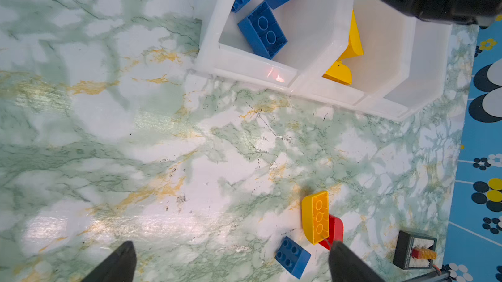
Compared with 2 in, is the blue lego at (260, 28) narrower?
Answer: Yes.
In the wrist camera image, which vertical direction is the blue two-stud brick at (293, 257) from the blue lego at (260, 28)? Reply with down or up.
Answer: Down.
